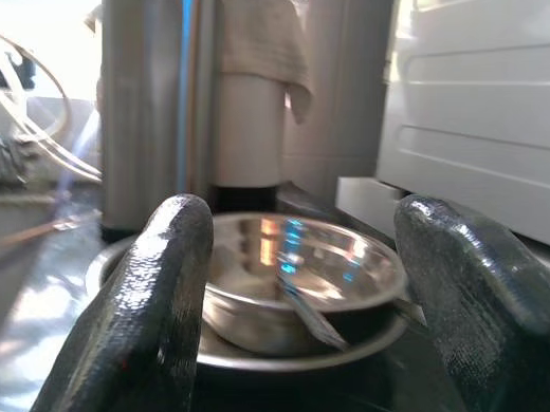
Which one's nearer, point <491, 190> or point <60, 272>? point <60, 272>
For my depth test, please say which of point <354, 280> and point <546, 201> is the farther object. point <546, 201>
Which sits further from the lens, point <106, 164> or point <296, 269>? point <106, 164>
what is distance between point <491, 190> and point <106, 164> 373 mm
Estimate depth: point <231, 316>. 226 mm
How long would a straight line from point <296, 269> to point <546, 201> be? 227 mm
